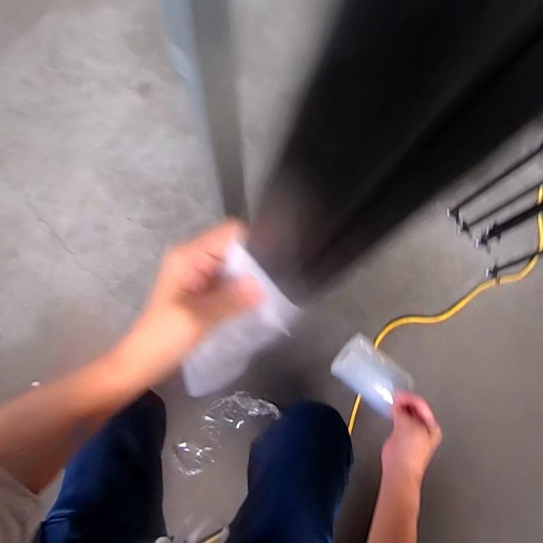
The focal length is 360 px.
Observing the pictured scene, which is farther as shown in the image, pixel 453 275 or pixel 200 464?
pixel 453 275

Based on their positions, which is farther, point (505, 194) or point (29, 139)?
point (29, 139)

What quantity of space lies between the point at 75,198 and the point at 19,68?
546 millimetres

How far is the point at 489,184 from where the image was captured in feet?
1.742

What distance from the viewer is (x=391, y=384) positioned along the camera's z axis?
509 mm

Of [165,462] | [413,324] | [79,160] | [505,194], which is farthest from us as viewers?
[79,160]

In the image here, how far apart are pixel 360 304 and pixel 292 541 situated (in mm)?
633

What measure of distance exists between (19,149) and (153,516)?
3.658 ft

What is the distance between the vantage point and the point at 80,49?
4.195 ft

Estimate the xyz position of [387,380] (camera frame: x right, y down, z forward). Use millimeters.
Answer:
(164, 153, 513)

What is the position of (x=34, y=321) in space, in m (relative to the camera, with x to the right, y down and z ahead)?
(-0.636, 0.134, 0.977)

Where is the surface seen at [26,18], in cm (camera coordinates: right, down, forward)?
(-83.8, -86.7, 124.7)

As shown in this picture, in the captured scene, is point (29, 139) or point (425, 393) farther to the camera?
point (29, 139)

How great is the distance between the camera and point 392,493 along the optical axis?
1.469 ft

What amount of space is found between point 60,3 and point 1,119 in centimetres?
48.6

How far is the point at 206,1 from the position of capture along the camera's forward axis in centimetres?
117.9

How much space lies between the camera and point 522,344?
40.93 inches

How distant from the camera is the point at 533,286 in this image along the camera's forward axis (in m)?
1.039

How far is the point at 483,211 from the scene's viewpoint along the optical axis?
1.792ft

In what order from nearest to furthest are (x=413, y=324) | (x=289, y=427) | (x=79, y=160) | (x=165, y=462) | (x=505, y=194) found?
1. (x=505, y=194)
2. (x=289, y=427)
3. (x=165, y=462)
4. (x=413, y=324)
5. (x=79, y=160)

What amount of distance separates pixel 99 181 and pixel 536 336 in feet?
4.422

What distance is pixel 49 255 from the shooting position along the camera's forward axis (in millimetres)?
1022

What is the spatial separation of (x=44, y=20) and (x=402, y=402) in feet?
5.295
